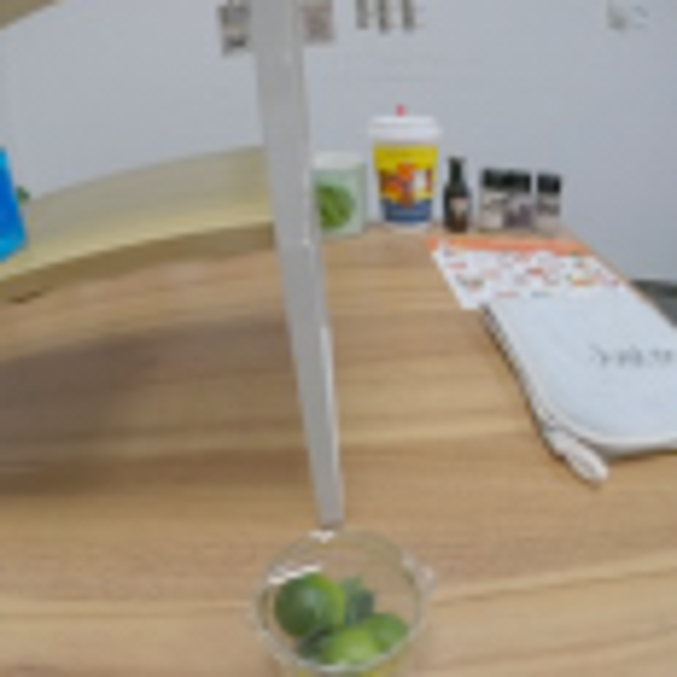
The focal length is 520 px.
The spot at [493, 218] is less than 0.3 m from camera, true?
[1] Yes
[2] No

2

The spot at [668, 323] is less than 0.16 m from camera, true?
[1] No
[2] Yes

1

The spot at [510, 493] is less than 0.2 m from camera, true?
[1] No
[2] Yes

1

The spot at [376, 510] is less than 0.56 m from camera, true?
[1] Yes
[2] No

1

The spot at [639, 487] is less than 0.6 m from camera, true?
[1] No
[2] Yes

2

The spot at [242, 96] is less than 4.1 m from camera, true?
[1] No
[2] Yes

2

